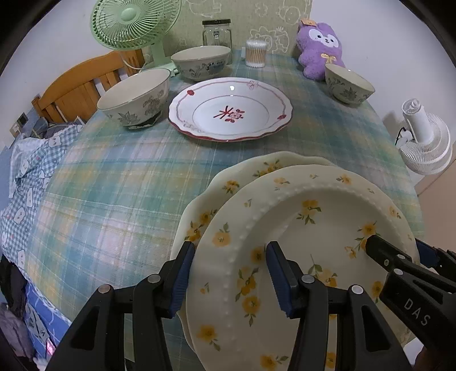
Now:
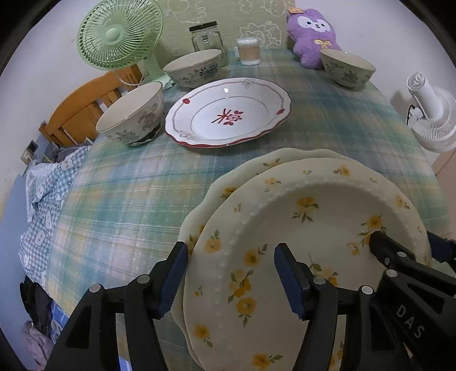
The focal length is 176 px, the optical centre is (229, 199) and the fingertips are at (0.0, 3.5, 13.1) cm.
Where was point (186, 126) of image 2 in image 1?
[188, 117]
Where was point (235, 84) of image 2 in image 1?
[240, 83]
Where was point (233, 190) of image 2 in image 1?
[236, 184]
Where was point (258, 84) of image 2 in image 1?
[263, 87]
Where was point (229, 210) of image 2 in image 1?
[240, 204]
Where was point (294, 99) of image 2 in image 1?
[294, 107]
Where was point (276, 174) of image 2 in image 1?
[285, 174]
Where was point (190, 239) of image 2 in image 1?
[191, 225]
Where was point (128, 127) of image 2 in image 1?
[131, 110]
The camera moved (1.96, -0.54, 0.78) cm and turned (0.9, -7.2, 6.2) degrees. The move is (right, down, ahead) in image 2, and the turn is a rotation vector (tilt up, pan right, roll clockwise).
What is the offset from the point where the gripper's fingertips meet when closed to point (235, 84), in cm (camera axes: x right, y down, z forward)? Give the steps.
Match in image 1: (240, 83)
Lens distortion: too large to triangulate
Depth ≈ 24.9 cm
Right of the camera ≈ 1.0 cm
Down from the camera ≈ -19.3 cm
From the fingertips = (right, down, depth) − fingertips = (1.0, -19.3, 24.9) − (0.0, 3.5, 13.1) = (1.0, -22.8, 11.8) cm
Between the fingers? no
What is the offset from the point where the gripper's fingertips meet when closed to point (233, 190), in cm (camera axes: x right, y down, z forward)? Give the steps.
Match in image 1: (236, 184)
Lens distortion: small
Without the rotation = (236, 184) rotated by (-0.9, 7.2, -6.2) degrees = (257, 185)
Parallax in x = 257 − 233 = 24 px
Pixels from centre = 257 − 229 = 28 px
Depth = (focal length × move right − pixels from centre × move ahead) / parallax = (176 × 1.96 − 28 × 0.78) / 24 = (344.96 − 21.84) / 24 = 323.12 / 24 = 13.5 cm
Right of the camera = (x − centre x) × depth / focal length = (233 − 229) × 13.5 / 176 = 0.3 cm
Down from the camera = (y − centre y) × depth / focal length = (190 − 199) × 13.5 / 176 = -0.7 cm
From the fingertips = (right, down, depth) − fingertips = (0.3, -0.7, 13.5) − (0.0, 3.5, 13.1) = (0.3, -4.2, 0.4) cm
Between the fingers? no
